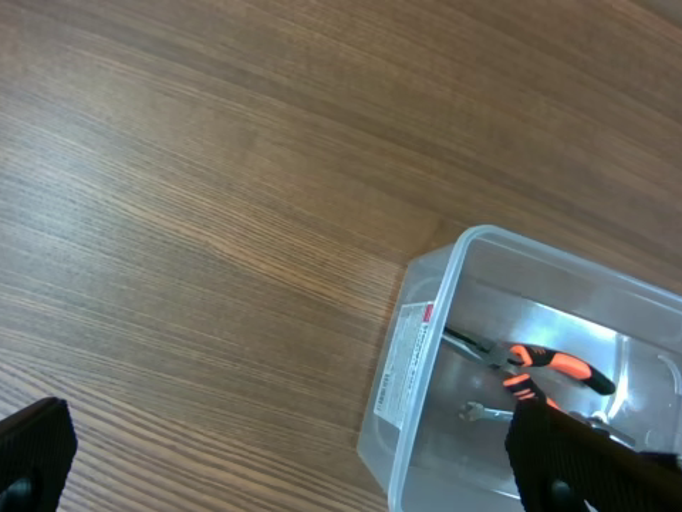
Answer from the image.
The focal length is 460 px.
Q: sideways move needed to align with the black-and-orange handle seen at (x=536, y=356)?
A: Right 0.196 meters
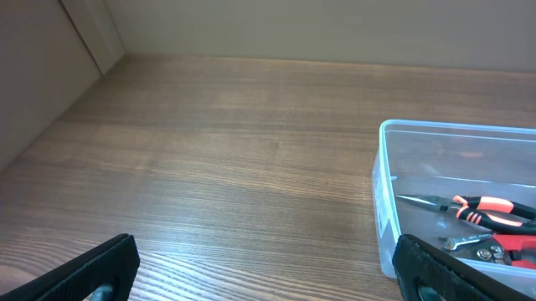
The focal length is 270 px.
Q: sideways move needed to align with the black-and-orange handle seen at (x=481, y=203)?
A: Right 0.287 meters
